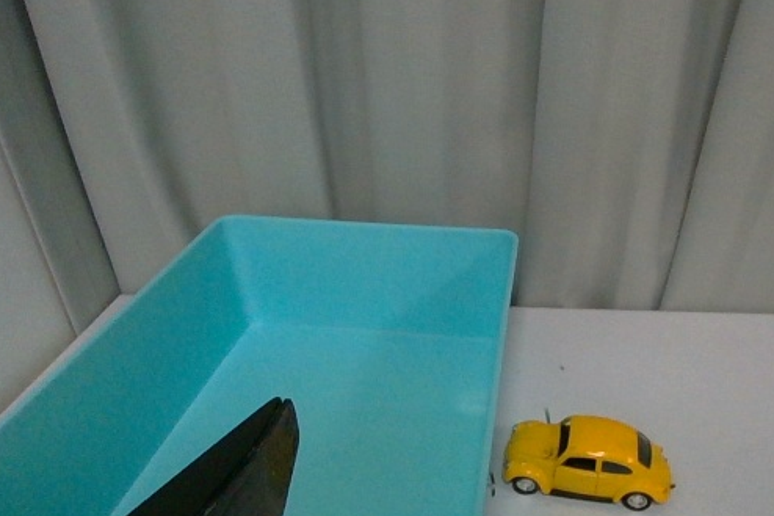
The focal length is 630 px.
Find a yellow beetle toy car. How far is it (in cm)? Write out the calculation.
Position in the image: (582, 457)
Edges: (507, 447), (670, 471)
Apparent size = sqrt((670 - 507)**2 + (471 - 447)**2) = 165 px
True size ~ 10.1 cm
Distance = focal length * true size / apparent size = 630 * 10.1 / 165 = 38.6 cm
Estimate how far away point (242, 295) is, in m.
0.524
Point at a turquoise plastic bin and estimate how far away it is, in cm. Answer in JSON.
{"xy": [365, 323], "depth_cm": 53.5}
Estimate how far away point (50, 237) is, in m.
0.499
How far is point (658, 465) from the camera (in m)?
0.382
